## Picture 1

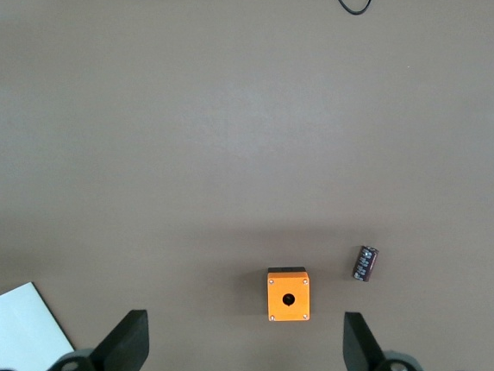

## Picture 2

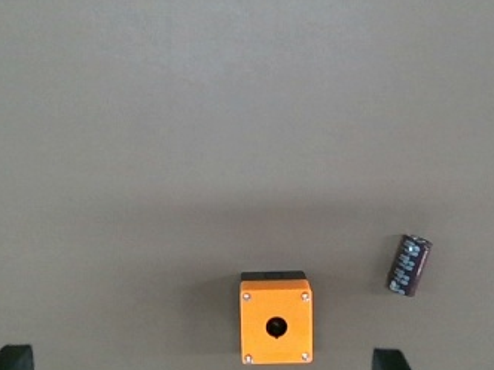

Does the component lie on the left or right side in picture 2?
Right.

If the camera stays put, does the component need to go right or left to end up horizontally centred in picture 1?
Left.

